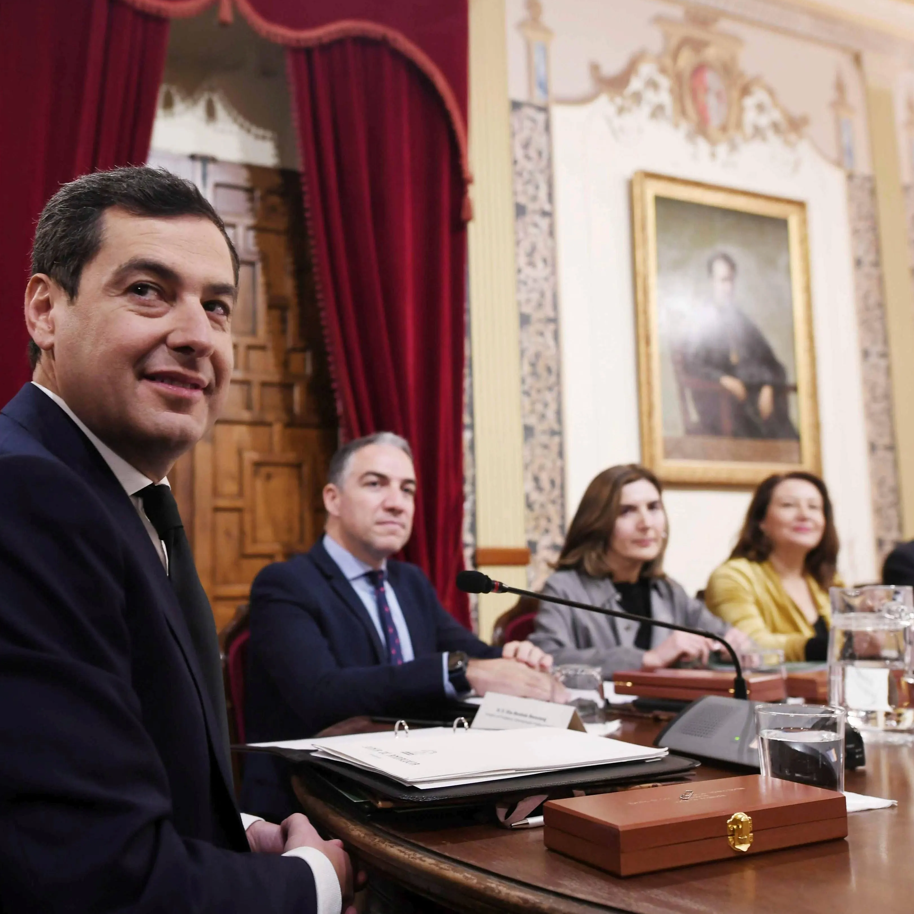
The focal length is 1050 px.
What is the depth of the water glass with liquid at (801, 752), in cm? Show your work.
Edges: (759, 744), (844, 744)
Real size ≈ 9.4 cm
Size in pixels = 844 - 759 = 85 px
Distance = focal length × real size / size in pixels = 1050 × 9.4 / 85 = 116.1 cm
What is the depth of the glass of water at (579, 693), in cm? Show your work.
Edges: (584, 665), (584, 722)
Real size ≈ 10.1 cm
Size in pixels = 722 - 665 = 57 px
Distance = focal length × real size / size in pixels = 1050 × 10.1 / 57 = 186.1 cm
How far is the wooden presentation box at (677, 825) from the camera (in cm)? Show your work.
Edges: (544, 842), (845, 800)
Real size ≈ 27.2 cm
Size in pixels = √((845 - 544)² + (842 - 800)²) = 304 px
Distance = focal length × real size / size in pixels = 1050 × 27.2 / 304 = 93.9 cm
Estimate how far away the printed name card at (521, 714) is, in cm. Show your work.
Edges: (473, 720), (582, 722)
Real size ≈ 16.2 cm
Size in pixels = √((582 - 473)² + (722 - 720)²) = 109 px
Distance = focal length × real size / size in pixels = 1050 × 16.2 / 109 = 156.1 cm
